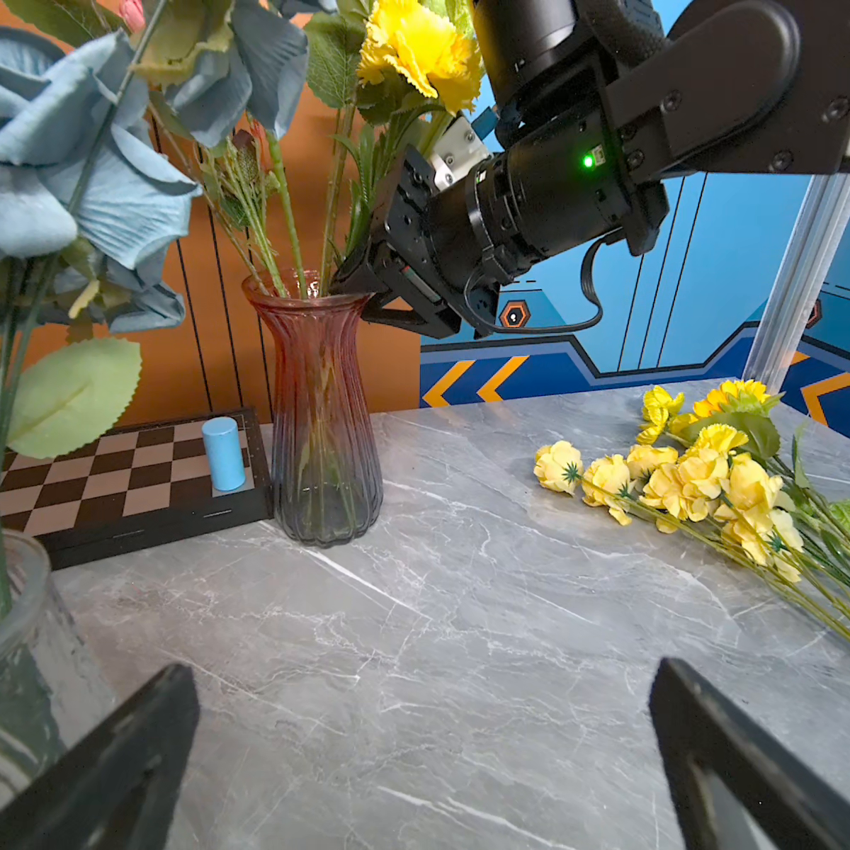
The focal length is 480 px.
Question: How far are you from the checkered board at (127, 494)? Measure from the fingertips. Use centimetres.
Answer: Distance is 43.2 cm.

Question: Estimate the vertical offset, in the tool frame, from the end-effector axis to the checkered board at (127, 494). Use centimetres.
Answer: It's 16.5 cm down.

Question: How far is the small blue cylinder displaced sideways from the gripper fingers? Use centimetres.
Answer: 18.0 cm left or so.

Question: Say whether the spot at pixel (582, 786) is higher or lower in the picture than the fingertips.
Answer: The spot at pixel (582, 786) is lower in the picture.

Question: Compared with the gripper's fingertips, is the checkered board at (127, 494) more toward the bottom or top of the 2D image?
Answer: The checkered board at (127, 494) is nearer the top of the 2D image than the gripper's fingertips.

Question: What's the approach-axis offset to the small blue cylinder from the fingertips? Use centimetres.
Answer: The small blue cylinder: 30.7 cm.

